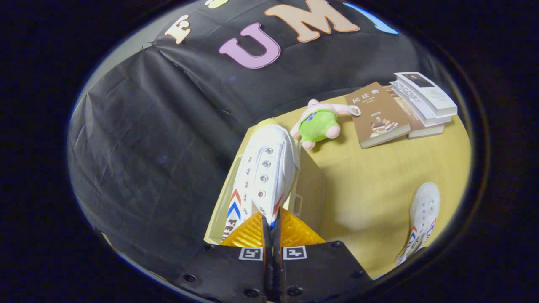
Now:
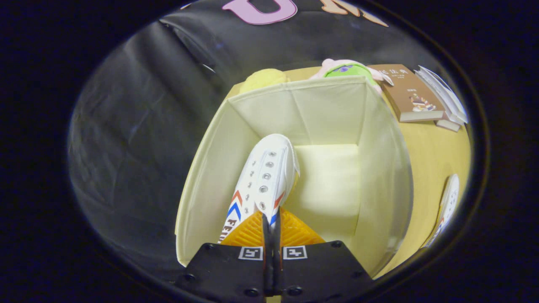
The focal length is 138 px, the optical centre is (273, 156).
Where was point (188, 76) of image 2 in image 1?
[211, 122]
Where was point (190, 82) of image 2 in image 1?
[215, 127]
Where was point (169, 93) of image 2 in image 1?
[198, 136]
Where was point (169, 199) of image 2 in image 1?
[203, 219]
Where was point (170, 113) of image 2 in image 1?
[202, 153]
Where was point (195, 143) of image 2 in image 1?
[224, 176]
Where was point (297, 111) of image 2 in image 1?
hidden
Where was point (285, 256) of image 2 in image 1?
on the gripper
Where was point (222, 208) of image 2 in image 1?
hidden
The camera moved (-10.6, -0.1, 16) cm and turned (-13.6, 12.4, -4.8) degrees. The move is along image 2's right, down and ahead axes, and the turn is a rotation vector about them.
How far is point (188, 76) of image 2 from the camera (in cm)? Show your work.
Same point in image 1: (211, 122)
Lens distortion: too large to triangulate
Estimated depth ≈ 53.0 cm
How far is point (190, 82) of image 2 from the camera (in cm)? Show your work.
Same point in image 1: (215, 127)
Lens distortion: too large to triangulate
Estimated depth ≈ 56.4 cm
